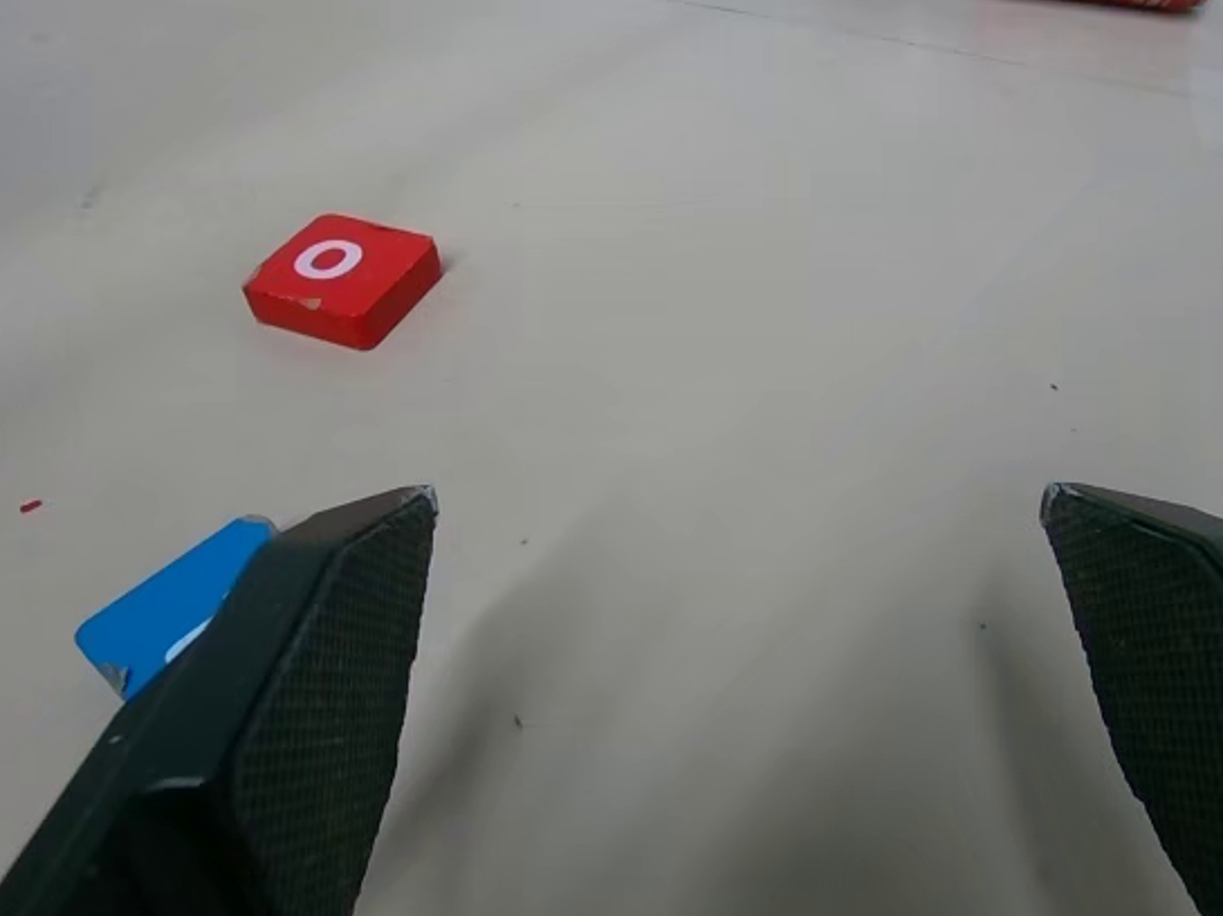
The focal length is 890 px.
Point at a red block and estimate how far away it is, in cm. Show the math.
Location: (348, 277)
Endpoints: (265, 260), (417, 298)
Span in the image = sqrt((417 - 265)^2 + (298 - 260)^2) = 157 px
True span ≈ 3.3 cm
Distance from the camera = focal length * true span / span in the image = 890 * 3.3 / 157 = 18.7 cm
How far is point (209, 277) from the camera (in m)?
0.191
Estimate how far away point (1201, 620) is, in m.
0.073
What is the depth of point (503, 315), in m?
0.178
